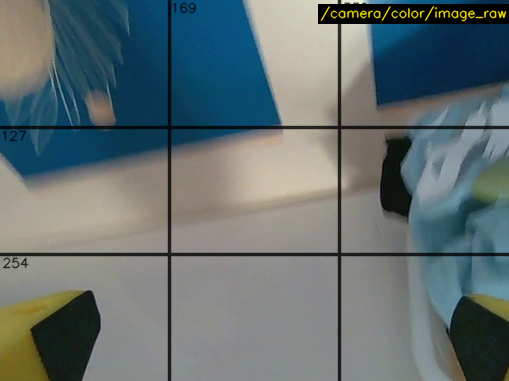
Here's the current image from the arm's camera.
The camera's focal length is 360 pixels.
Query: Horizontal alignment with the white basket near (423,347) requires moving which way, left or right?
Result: Right
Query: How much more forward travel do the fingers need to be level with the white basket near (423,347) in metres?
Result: 0.116 m
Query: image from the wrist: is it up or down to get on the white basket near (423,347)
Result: Down
